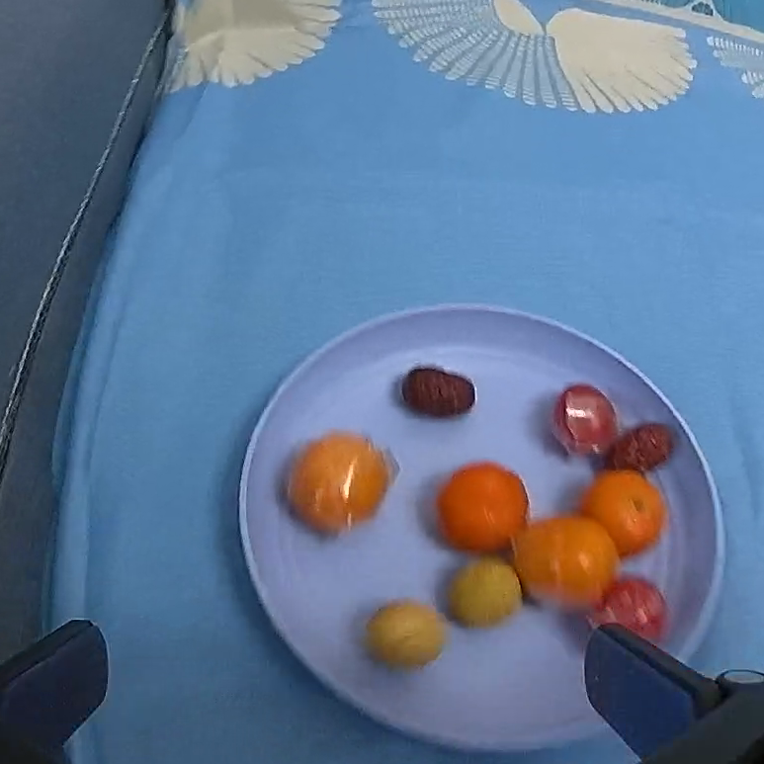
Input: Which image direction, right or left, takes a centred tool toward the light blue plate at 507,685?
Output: right
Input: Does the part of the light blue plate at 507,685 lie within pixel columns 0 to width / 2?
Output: no
